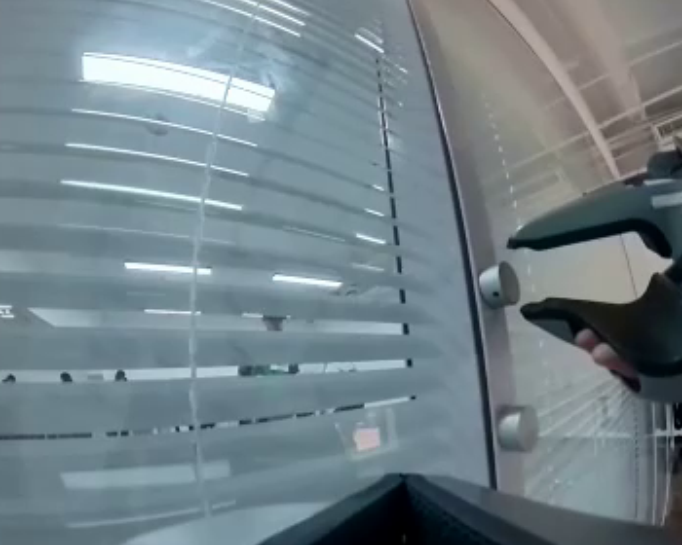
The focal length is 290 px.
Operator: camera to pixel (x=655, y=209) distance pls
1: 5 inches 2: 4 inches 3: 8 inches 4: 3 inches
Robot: 2
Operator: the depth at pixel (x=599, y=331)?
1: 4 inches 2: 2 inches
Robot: 1
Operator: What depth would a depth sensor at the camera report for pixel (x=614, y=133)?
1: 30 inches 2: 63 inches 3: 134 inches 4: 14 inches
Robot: 2
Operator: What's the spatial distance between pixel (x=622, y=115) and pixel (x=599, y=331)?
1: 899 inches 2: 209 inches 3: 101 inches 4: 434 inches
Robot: 3
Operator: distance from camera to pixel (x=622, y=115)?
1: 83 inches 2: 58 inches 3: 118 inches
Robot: 2
